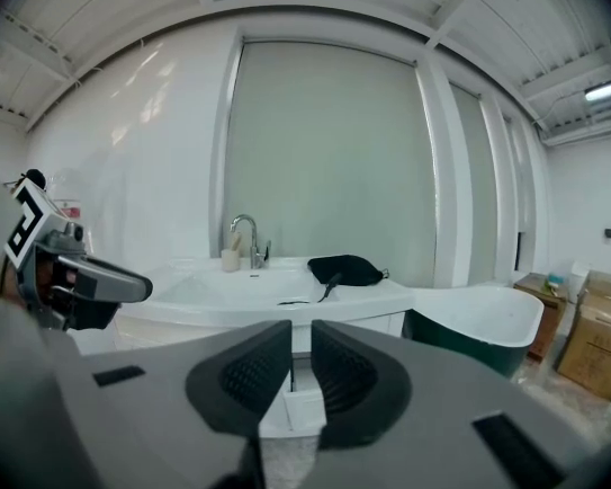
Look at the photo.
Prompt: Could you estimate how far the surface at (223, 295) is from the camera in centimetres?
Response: 72 cm

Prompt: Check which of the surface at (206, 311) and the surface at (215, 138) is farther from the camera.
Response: The surface at (215, 138)

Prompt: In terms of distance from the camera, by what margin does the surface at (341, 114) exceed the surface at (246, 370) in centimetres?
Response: 91 cm

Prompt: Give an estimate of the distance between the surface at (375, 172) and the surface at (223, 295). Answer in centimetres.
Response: 116 cm

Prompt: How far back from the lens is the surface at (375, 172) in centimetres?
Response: 105 cm

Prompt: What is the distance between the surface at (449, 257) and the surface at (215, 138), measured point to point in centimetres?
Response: 176 cm

